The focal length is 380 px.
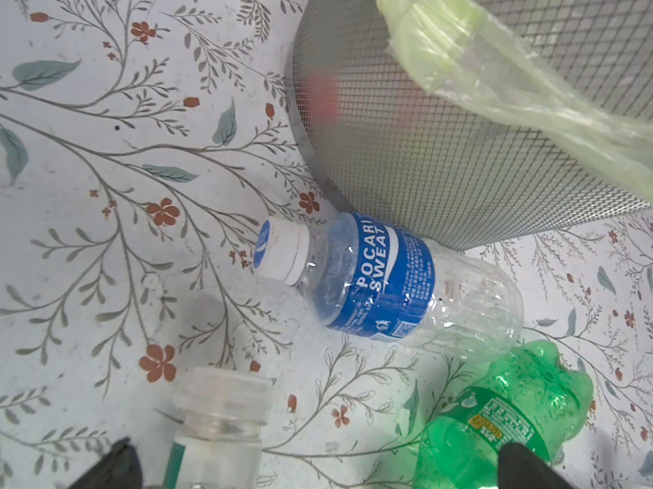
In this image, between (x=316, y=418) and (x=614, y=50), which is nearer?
(x=614, y=50)

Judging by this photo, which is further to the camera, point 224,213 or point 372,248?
point 224,213

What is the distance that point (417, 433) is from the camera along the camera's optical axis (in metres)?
0.243

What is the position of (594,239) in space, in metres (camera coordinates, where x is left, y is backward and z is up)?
(-0.262, -0.366, 0.004)

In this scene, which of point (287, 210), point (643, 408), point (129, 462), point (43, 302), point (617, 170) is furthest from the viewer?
point (643, 408)

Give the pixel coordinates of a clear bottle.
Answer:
(213, 469)

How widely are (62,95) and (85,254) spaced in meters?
0.082

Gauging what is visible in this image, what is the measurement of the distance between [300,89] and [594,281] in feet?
1.042

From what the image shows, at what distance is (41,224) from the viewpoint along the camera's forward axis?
7.28 inches

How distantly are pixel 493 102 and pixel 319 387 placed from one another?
0.171 m

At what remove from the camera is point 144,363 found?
0.620 feet

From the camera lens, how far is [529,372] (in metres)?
0.238

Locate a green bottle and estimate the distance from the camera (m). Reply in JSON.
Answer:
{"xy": [487, 458], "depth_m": 0.200}

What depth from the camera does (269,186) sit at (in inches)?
9.43

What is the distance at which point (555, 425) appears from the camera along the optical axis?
0.720 ft

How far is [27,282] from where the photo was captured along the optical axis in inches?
6.98

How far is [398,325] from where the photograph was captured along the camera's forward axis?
19.6 cm

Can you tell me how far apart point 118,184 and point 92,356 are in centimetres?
8.3

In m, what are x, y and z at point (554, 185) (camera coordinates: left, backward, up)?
(-0.092, -0.151, 0.022)

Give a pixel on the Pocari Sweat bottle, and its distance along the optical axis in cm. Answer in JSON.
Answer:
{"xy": [375, 280], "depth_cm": 18.4}
